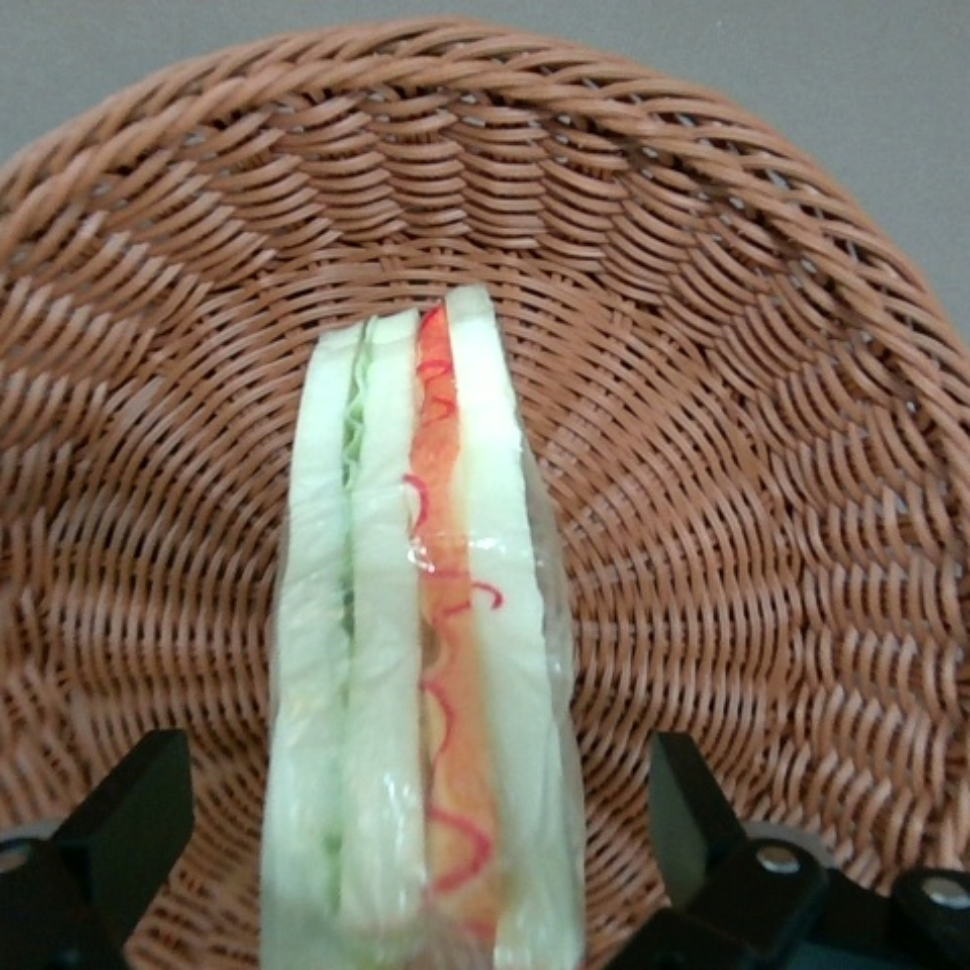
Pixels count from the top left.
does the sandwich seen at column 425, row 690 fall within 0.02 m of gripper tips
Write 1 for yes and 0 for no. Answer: 0
